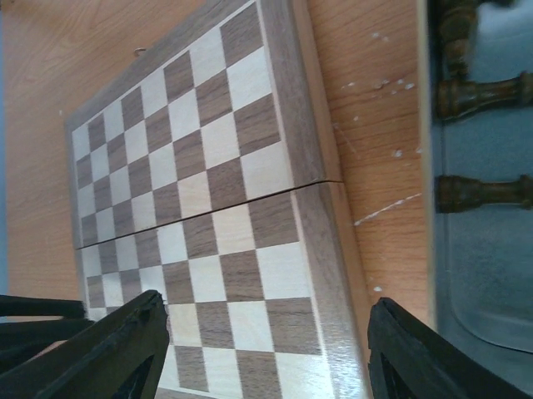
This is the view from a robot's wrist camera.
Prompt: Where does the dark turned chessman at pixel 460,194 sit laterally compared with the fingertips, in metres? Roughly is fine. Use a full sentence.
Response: With respect to the gripper tips, the lateral displacement of the dark turned chessman at pixel 460,194 is 0.08 metres right.

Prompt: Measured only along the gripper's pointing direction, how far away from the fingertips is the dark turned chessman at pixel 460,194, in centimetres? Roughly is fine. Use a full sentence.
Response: Moving straight along its axis, the tool tip reaches the level of the dark turned chessman at pixel 460,194 after 5 centimetres.

